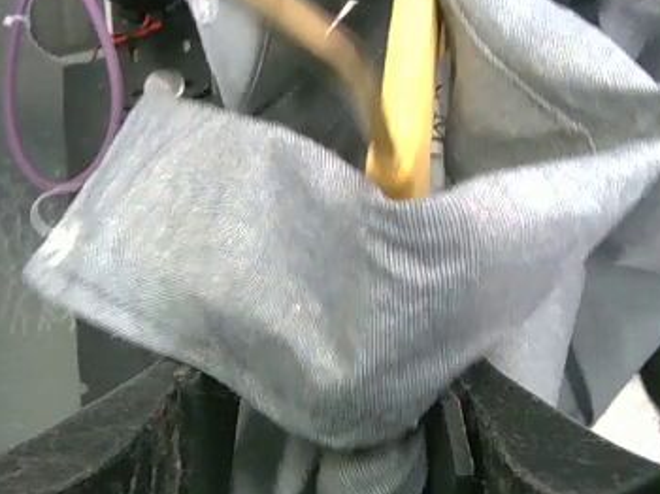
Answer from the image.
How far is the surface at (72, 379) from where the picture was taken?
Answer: about 19.6in
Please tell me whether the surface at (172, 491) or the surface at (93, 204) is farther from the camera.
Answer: the surface at (93, 204)
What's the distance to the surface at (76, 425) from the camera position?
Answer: about 3.5in
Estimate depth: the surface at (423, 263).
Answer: about 3.7in
